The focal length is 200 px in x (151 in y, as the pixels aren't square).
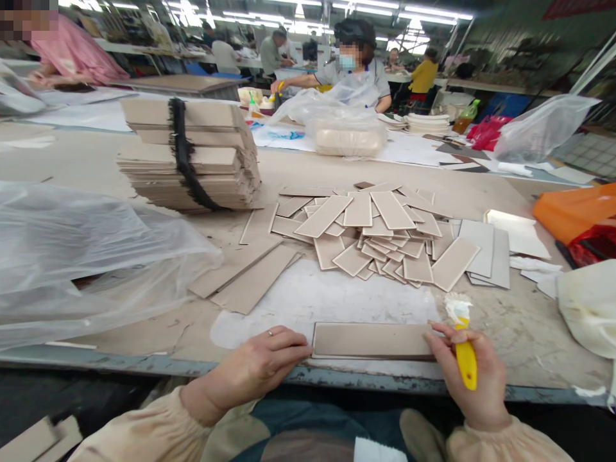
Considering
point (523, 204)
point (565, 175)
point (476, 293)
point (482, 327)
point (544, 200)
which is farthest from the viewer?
point (565, 175)

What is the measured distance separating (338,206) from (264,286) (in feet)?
0.914

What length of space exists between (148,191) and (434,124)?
1.450m

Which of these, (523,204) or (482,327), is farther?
(523,204)

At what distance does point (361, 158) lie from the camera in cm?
83.3

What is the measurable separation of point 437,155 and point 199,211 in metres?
1.040

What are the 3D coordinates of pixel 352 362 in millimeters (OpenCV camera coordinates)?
(66, 260, 277)

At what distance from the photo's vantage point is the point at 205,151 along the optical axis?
40.8 cm

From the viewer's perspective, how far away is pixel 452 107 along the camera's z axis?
1648mm

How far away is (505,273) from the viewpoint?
0.370 meters

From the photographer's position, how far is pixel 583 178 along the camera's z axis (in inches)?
29.17

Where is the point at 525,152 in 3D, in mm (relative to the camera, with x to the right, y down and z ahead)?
(1020, -494, 792)

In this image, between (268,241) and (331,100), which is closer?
(268,241)

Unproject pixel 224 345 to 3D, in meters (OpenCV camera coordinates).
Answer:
(-0.121, 0.228, 0.312)

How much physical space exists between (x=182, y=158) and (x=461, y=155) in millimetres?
1150

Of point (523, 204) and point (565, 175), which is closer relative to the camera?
point (523, 204)

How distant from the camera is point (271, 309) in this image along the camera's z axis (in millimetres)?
349

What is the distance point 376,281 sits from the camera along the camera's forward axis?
38.0 cm

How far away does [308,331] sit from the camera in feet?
1.037

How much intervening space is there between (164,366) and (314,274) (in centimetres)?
26.8

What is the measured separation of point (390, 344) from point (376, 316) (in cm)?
6.2

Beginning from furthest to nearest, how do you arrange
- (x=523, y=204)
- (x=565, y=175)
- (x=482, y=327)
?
(x=565, y=175) → (x=523, y=204) → (x=482, y=327)

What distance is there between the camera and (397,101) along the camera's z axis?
3.703m
